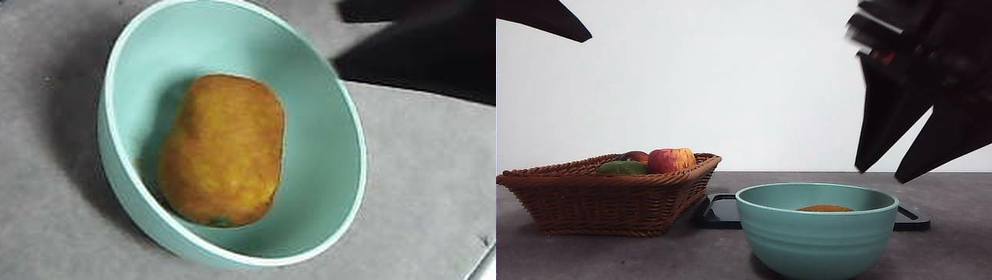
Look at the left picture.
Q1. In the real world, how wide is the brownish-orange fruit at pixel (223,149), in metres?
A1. 0.051 metres wide.

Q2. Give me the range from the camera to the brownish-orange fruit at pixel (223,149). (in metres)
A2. Maybe 0.307 metres.

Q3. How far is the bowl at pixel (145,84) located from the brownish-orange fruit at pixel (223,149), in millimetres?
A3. Estimated: 55 millimetres.

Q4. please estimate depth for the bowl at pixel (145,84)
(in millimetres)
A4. It's 331 millimetres away.

